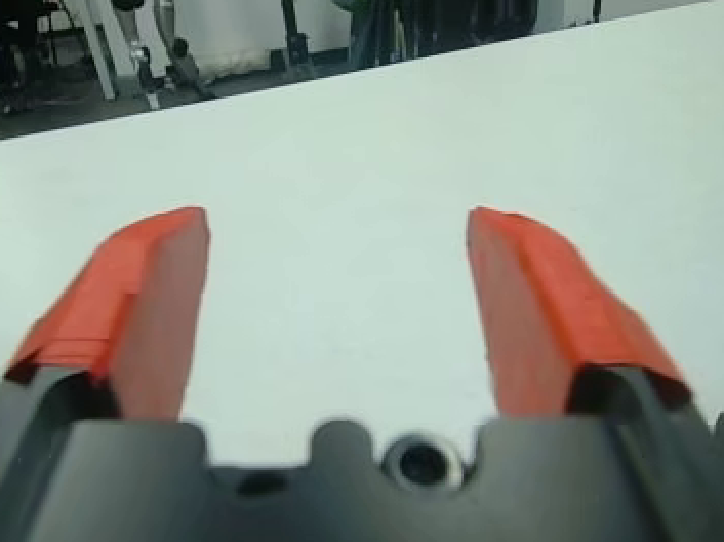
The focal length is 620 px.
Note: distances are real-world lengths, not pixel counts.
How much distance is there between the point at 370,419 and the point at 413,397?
0.02 meters

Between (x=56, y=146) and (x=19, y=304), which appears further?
(x=56, y=146)

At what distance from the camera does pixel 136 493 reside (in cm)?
5.3

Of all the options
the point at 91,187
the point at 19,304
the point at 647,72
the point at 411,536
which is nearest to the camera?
the point at 411,536

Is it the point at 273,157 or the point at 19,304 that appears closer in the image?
the point at 19,304

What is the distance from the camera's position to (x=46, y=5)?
2.81 meters

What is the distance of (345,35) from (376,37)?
380mm

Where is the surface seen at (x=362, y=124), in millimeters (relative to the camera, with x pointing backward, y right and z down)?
(-480, 0, -113)

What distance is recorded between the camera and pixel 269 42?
2.88 meters

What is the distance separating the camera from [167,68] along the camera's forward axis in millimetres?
2434

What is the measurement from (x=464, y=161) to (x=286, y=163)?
4.73 inches

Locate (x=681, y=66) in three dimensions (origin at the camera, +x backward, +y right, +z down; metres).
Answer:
(-0.549, 0.277, -0.177)

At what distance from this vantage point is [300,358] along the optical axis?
248 millimetres

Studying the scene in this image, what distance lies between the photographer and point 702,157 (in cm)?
38.5

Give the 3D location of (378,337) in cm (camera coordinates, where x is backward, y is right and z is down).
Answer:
(-25.6, 0.7, 2.8)

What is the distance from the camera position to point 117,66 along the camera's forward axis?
2.73 meters

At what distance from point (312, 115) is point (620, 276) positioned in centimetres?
30.6

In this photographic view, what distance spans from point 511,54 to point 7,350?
53.1 cm

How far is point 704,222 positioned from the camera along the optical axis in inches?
12.43

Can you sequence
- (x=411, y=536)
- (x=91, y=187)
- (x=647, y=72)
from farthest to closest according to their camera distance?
(x=647, y=72) → (x=91, y=187) → (x=411, y=536)

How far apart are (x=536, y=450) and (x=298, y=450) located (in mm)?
160

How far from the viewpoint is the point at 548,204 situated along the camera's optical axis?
13.56 inches
